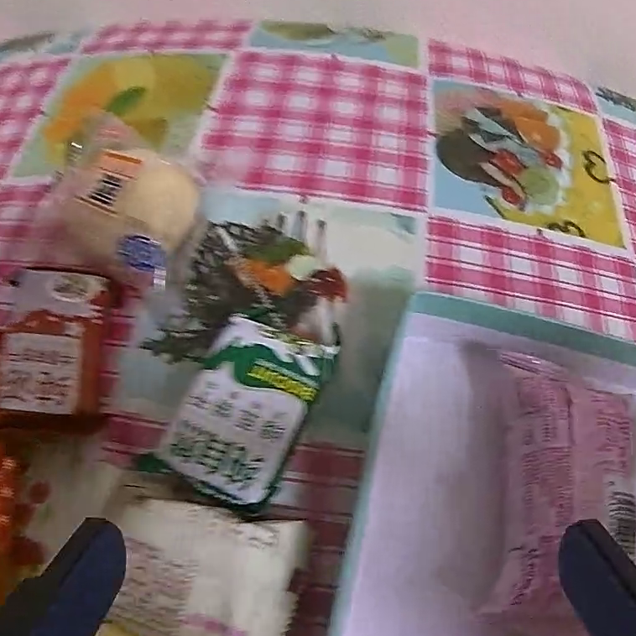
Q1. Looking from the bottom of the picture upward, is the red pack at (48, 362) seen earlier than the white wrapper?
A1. no

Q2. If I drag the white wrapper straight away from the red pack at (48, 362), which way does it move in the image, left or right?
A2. right

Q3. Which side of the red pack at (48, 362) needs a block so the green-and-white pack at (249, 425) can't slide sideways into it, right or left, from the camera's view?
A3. right

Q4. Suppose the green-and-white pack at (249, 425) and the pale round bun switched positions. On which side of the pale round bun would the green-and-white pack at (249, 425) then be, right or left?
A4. left

